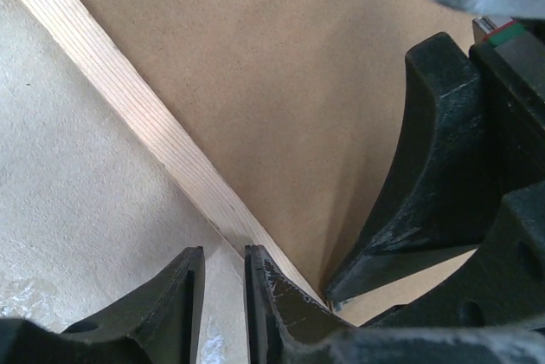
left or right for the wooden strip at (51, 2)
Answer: Left.
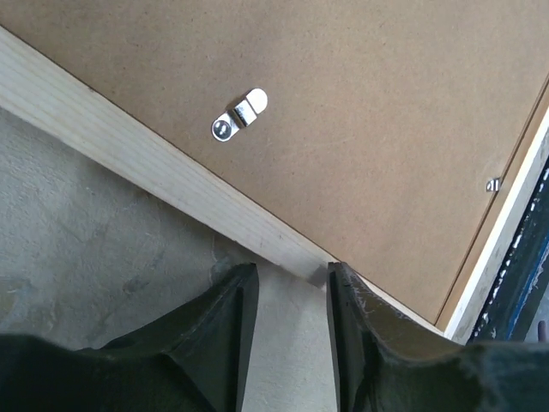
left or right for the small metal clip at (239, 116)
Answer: Left.
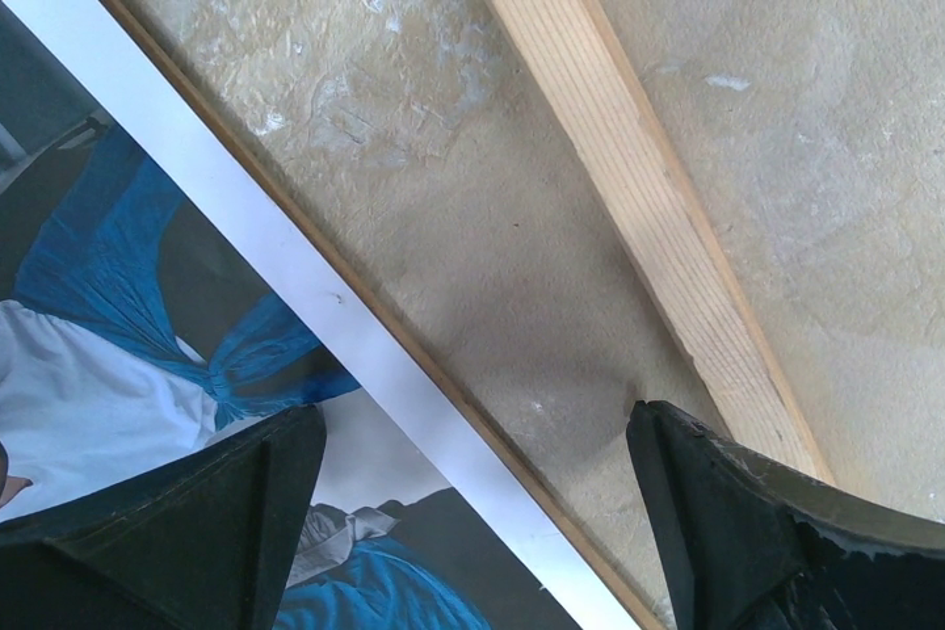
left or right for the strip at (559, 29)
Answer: Right.
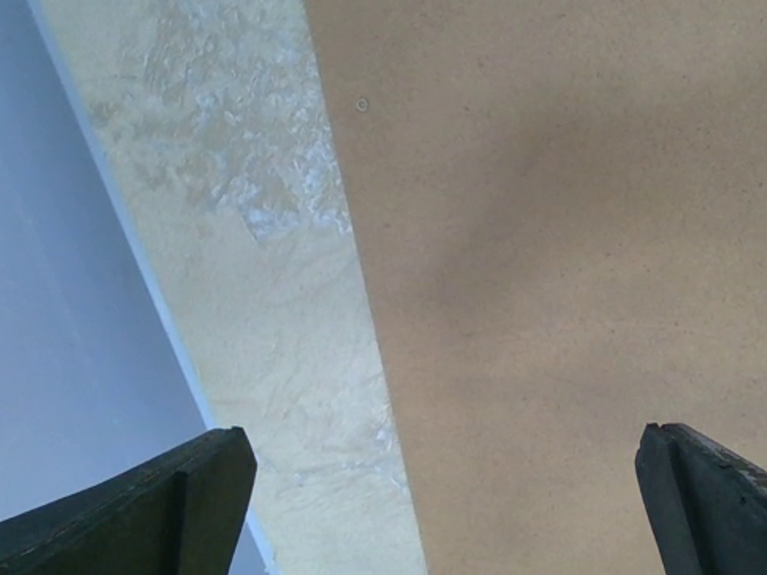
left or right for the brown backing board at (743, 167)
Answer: Right.
